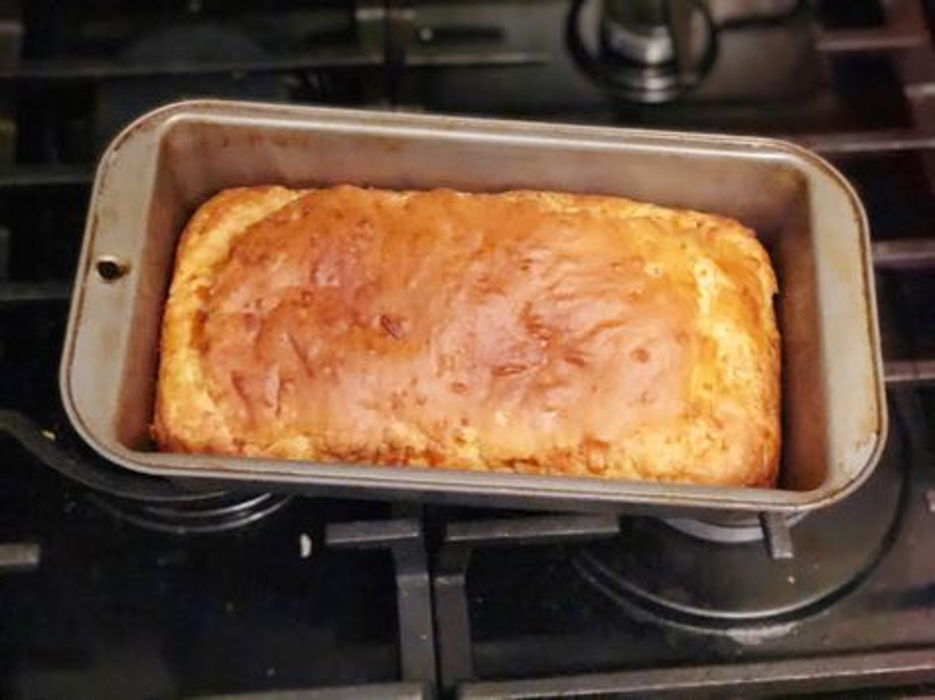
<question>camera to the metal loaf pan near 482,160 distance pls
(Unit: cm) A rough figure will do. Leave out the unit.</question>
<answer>70</answer>
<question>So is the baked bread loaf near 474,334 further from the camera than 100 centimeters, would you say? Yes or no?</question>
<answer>No.</answer>
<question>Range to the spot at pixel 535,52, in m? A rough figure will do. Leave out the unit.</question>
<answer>0.80</answer>
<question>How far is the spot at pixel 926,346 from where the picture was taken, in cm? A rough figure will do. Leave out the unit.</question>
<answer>74</answer>
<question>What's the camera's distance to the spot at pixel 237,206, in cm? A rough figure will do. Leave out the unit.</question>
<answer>70</answer>
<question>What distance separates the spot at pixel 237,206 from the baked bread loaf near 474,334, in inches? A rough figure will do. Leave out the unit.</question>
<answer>4</answer>
